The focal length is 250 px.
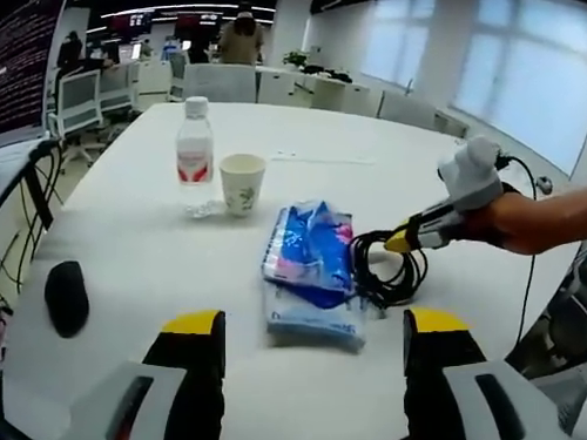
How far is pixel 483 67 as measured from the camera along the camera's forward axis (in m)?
1.70

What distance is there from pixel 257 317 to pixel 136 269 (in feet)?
0.54

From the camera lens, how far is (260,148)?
609 mm

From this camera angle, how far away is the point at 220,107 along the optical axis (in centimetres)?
91.4

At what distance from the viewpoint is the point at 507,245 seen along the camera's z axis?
203 mm

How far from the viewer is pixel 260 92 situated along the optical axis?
2.87 m

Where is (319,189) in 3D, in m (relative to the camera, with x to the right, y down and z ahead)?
(0.052, -0.061, 0.490)

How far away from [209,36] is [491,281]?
3.47 m

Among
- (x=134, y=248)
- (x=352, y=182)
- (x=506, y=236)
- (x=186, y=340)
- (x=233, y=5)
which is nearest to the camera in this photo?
(x=186, y=340)

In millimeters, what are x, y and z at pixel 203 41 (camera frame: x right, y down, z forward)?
(-1187, -2182, 2365)

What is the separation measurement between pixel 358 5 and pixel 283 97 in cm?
310.0

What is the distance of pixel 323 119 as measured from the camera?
0.98 metres

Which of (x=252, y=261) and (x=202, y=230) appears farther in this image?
(x=202, y=230)

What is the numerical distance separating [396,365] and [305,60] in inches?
153.28

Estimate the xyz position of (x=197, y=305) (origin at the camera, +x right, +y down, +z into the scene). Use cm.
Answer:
(-10.6, 9.4, 24.8)

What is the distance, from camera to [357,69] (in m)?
3.87

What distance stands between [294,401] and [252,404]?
3.7 cm

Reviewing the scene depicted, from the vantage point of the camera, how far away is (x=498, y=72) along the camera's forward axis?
60.64 inches

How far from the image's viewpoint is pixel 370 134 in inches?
35.94

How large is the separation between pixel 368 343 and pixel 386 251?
16.6 centimetres

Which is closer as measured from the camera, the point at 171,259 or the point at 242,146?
the point at 171,259

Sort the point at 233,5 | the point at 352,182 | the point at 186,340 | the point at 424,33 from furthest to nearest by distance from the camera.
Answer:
1. the point at 233,5
2. the point at 424,33
3. the point at 352,182
4. the point at 186,340

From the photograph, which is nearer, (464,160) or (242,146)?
(464,160)
